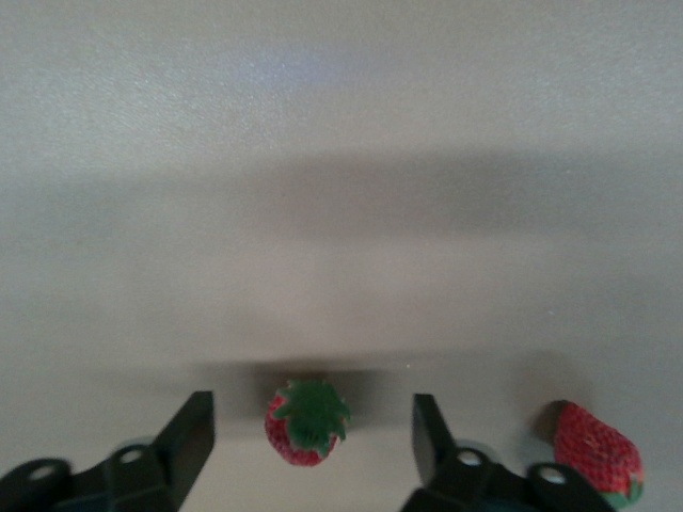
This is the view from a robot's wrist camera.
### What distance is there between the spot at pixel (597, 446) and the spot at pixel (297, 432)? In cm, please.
11.8 centimetres

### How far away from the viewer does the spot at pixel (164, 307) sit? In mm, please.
165 millimetres

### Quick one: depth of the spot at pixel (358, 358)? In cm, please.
17.2 centimetres

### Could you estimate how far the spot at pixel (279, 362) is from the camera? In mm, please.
172 millimetres

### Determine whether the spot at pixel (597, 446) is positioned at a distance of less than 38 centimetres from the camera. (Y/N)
Y

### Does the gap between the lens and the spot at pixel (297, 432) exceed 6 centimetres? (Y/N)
Y

